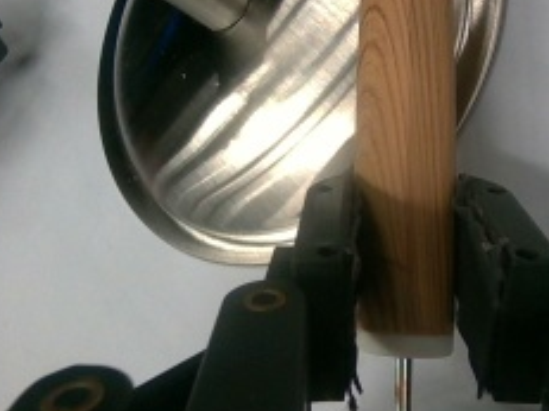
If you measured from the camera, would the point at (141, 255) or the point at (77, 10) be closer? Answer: Measured from the camera, the closer of the point at (141, 255) and the point at (77, 10) is the point at (141, 255).
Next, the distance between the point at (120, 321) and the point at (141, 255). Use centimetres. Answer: Measured in 3D, the distance from the point at (120, 321) to the point at (141, 255) is 2.3cm.
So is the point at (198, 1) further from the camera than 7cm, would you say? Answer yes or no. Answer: yes
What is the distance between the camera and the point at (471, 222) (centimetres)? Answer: The point at (471, 222) lies at roughly 8.1cm from the camera.
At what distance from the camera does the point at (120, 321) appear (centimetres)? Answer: The range from the camera to the point at (120, 321) is 18.2cm.
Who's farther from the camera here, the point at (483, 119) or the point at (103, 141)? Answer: Of the point at (483, 119) and the point at (103, 141), the one sitting further away is the point at (103, 141).
